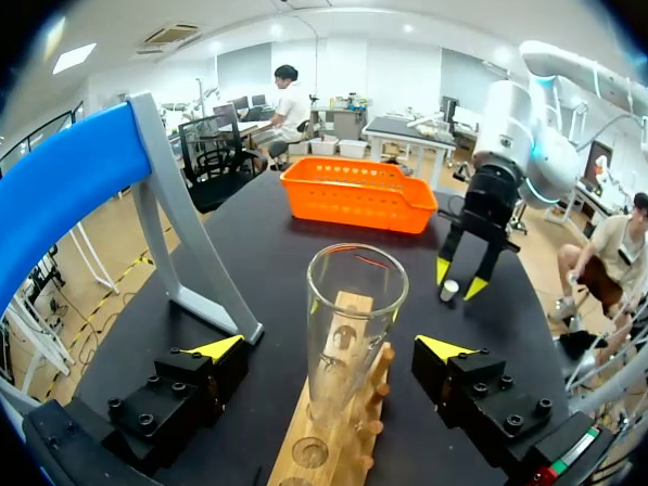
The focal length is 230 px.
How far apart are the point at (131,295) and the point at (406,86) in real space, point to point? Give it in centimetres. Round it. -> 542 cm
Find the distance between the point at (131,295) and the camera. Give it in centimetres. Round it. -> 119 cm
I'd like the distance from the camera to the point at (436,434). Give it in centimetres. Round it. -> 15 cm
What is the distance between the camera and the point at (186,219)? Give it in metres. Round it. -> 0.16 m
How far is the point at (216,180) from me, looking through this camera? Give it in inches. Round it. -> 59 in
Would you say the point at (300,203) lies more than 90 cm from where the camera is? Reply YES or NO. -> NO
